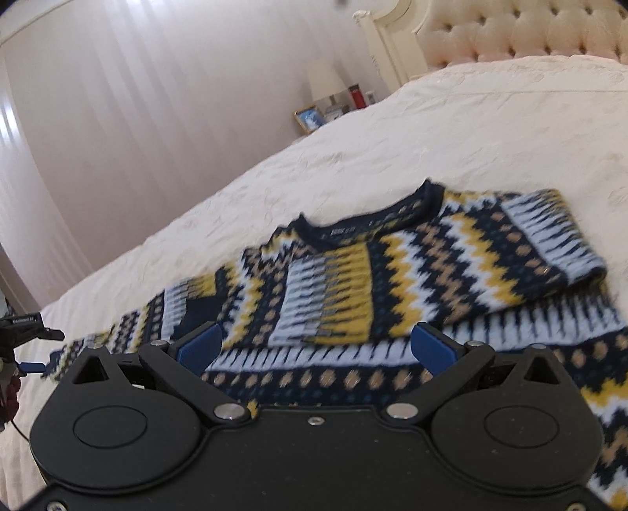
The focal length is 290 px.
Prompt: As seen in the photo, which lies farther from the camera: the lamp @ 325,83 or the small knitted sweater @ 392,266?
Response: the lamp

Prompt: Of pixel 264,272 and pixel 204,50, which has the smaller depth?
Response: pixel 264,272

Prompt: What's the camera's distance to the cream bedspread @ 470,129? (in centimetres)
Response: roughly 45.1 centimeters

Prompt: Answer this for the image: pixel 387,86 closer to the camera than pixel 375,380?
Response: no

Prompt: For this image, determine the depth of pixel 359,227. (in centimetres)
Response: roughly 32.1 centimeters

